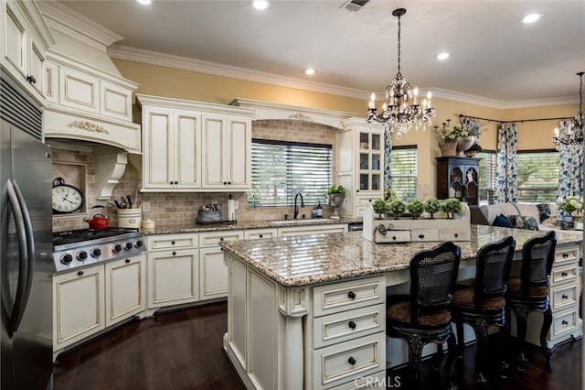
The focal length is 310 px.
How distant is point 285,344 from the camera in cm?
161

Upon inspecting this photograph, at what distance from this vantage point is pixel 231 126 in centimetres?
404

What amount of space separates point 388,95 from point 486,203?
456 cm

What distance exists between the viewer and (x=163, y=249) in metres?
3.41

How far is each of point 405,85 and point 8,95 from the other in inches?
119

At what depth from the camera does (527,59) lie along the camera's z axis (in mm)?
4234

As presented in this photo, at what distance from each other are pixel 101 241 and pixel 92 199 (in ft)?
2.88

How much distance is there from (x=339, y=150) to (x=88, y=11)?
12.1ft

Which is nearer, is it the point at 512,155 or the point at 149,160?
the point at 149,160

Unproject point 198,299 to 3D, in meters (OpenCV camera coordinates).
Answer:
(-1.08, 1.21, 3.60)

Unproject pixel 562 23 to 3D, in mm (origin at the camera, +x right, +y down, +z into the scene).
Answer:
(2851, -1809, 3291)

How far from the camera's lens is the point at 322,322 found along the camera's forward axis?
1.62 m

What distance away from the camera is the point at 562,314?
9.03ft

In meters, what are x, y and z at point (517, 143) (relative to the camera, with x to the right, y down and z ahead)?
(4.63, -1.06, 6.41)

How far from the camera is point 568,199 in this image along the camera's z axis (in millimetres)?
4836

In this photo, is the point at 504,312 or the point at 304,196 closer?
the point at 504,312

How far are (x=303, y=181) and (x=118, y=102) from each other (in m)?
2.79

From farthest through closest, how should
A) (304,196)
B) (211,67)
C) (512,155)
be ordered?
(512,155) > (304,196) > (211,67)

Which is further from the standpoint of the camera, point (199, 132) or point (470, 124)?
point (470, 124)

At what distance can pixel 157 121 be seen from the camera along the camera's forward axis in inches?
142

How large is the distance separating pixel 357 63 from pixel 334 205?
84.5 inches

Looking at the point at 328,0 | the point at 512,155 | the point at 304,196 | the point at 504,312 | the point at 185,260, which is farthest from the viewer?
the point at 512,155

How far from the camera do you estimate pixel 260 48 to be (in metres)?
3.77
